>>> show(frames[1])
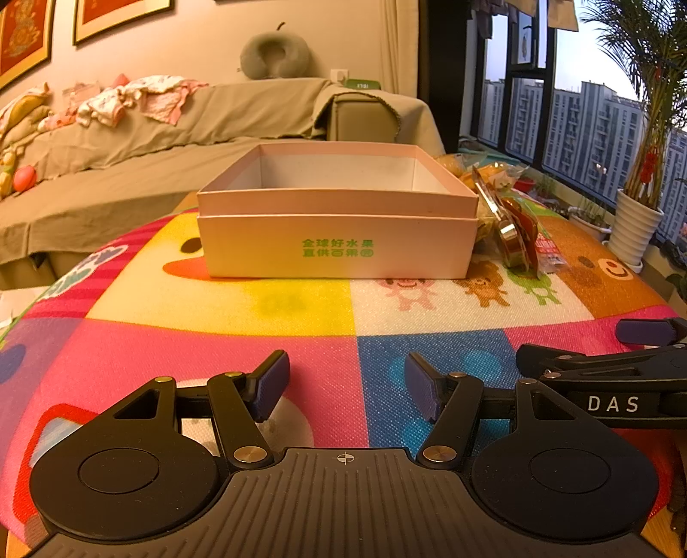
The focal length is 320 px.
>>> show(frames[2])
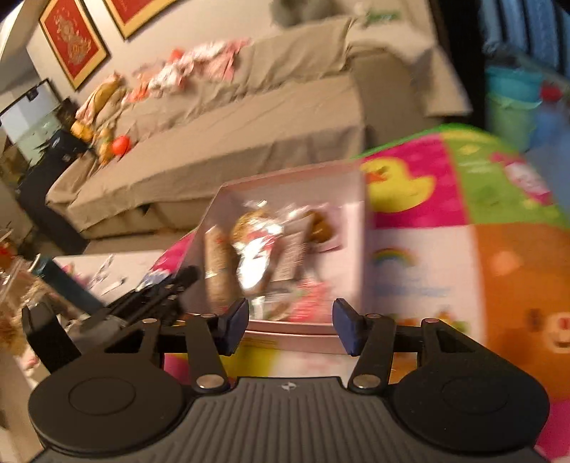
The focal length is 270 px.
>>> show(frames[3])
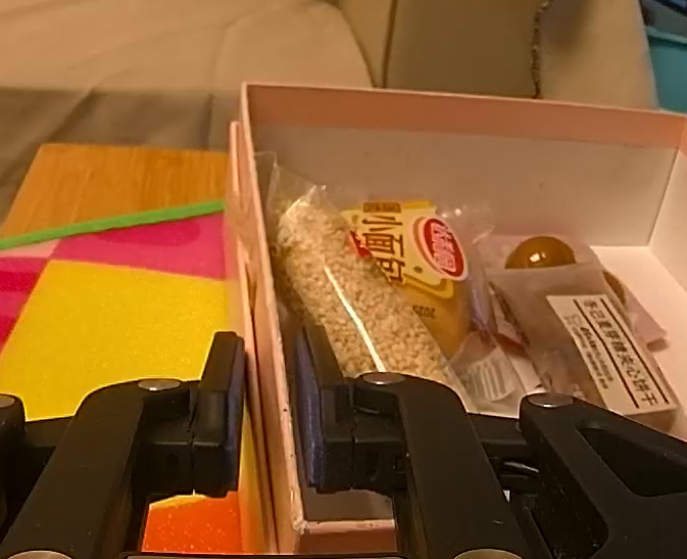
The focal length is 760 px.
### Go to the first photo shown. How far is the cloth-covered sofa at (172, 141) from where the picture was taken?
120 cm

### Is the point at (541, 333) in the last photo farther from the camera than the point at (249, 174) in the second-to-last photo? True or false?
False

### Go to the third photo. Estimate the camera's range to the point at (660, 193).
33 cm

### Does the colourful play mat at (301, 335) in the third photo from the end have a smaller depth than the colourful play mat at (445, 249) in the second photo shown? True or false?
True

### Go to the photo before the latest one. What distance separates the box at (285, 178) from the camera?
33 cm

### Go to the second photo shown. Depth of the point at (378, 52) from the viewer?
52 cm

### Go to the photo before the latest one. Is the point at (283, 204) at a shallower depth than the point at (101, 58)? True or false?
True

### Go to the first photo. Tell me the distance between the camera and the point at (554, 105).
210 cm

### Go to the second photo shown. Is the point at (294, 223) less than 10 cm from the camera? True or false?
False

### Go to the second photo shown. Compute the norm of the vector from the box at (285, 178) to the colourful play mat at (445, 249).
21 cm

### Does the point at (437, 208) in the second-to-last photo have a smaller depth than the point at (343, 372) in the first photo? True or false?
False

